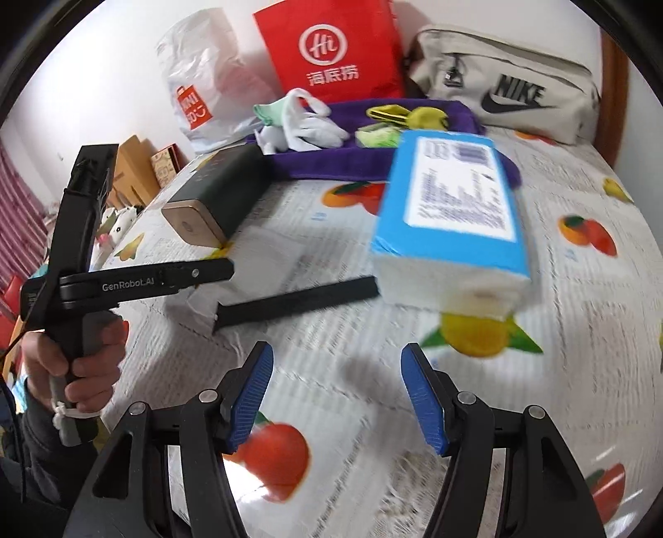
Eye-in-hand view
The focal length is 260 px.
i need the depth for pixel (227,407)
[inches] 2.7 in, roughly.
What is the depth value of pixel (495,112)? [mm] About 281 mm from the camera.
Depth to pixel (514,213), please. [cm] Estimated at 12.4 cm.
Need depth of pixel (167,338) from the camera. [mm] I'd estimate 200 mm.
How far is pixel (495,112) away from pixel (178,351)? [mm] Estimated: 524 mm.
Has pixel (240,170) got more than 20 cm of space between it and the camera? yes
